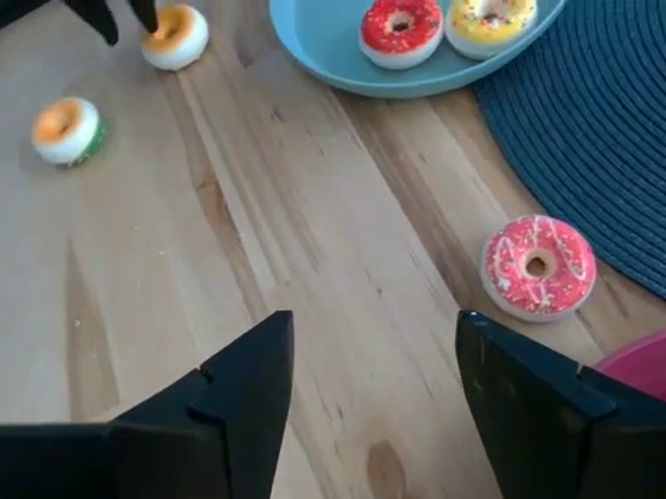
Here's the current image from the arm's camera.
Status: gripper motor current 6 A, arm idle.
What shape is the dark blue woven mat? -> The woven mat looks round, with a curved edge.
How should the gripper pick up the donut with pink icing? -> Close the jaws gently on opposite sides of its outer edge, then lift it straight up.
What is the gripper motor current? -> 6 A
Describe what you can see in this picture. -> Several small toy-like donuts sit on a wooden table and a light blue plate, with a dark blue woven mat, part of a pink object and black gripper jaws also in view.
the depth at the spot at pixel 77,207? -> 0.297 metres.
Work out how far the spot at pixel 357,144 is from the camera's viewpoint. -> 0.260 metres.
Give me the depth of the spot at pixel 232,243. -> 0.257 metres.
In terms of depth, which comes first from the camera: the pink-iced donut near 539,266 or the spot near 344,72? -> The pink-iced donut.
